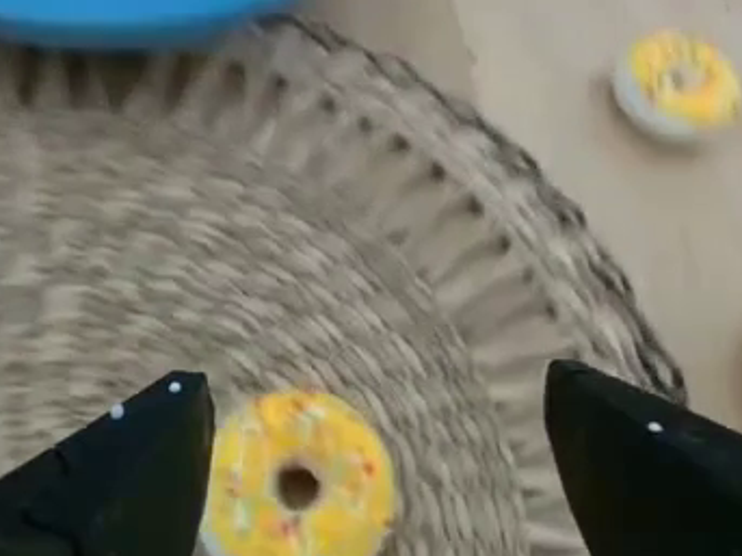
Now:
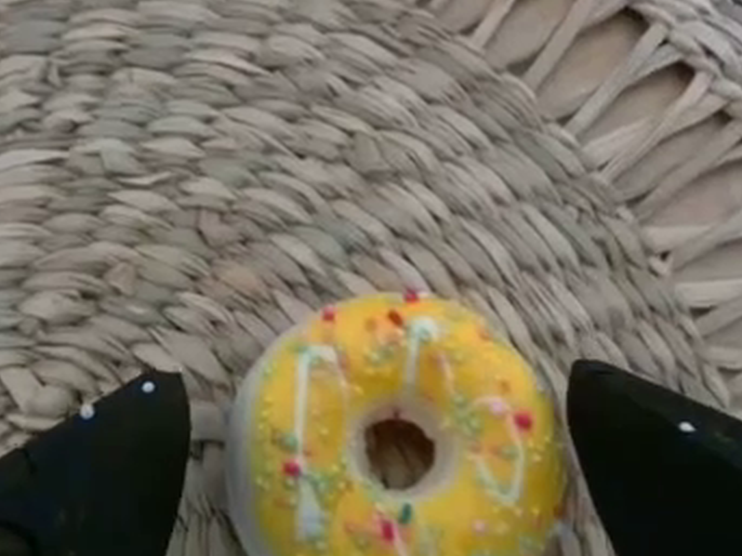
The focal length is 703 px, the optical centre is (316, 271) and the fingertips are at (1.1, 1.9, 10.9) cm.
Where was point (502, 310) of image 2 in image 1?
[372, 402]
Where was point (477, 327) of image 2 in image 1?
[346, 413]
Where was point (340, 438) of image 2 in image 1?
[262, 476]
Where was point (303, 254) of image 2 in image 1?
[247, 361]
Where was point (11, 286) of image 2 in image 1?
[59, 375]
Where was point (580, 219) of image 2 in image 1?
[428, 343]
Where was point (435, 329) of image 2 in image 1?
[322, 414]
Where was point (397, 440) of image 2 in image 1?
[296, 482]
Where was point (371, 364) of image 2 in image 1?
[281, 433]
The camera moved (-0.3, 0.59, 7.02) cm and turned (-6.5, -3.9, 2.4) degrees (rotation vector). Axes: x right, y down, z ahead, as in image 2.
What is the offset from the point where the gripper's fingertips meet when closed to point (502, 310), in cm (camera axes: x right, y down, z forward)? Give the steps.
Match in image 1: (372, 402)
Lens distortion: small
Without the rotation = (372, 402) rotated by (6.5, 3.9, -2.4) degrees = (423, 318)
Parallax in x = 423 − 502 = -79 px
Pixels from centre = 423 − 316 = 107 px
Depth = (focal length × move right − pixels from centre × move ahead) ÷ parallax = (703 × (-0.3) − 107 × 7.02) ÷ (-79) = (-210.9 − 751.14) ÷ (-79) = -962.04 ÷ (-79) = 12.2 cm
Right of the camera = (x − centre x) × depth ÷ focal length = (502 − 316) × 12.2 ÷ 703 = 3.2 cm
Down from the camera = (y − centre y) × depth ÷ focal length = (310 − 271) × 12.2 ÷ 703 = 0.7 cm
From the fingertips = (right, down, depth) − fingertips = (3.2, 0.7, 12.2) − (1.1, 1.9, 10.9) = (2.1, -1.2, 1.3) cm
Between the fingers? no
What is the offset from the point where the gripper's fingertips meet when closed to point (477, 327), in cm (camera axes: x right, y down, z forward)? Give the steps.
Match in image 1: (346, 413)
Lens distortion: small
Without the rotation = (346, 413) rotated by (6.5, 3.9, -2.4) degrees = (398, 330)
Parallax in x = 398 − 477 = -79 px
Pixels from centre = 398 − 316 = 82 px
Depth = (focal length × move right − pixels from centre × move ahead) ÷ parallax = (703 × (-0.3) − 82 × 7.02) ÷ (-79) = (-210.9 − 575.64) ÷ (-79) = -786.54 ÷ (-79) = 10.0 cm
Right of the camera = (x − centre x) × depth ÷ focal length = (477 − 316) × 10.0 ÷ 703 = 2.3 cm
Down from the camera = (y − centre y) × depth ÷ focal length = (327 − 271) × 10.0 ÷ 703 = 0.8 cm
From the fingertips = (right, down, depth) − fingertips = (2.3, 0.8, 10.0) − (1.1, 1.9, 10.9) = (1.2, -1.1, -0.9) cm
Between the fingers? maybe
